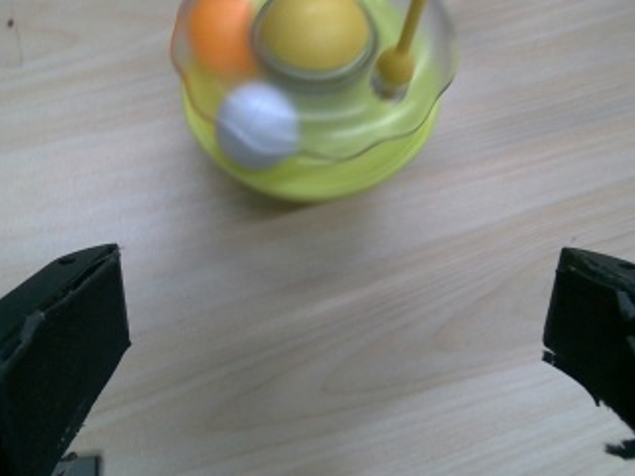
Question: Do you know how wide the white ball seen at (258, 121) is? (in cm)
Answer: 2.2 centimetres.

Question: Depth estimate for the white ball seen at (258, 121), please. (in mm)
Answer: 119 millimetres.

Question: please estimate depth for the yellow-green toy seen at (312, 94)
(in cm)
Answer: 12.0 centimetres.

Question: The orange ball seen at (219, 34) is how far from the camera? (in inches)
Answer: 4.9 inches.

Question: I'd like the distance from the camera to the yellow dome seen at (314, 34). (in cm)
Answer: 12.2 centimetres.

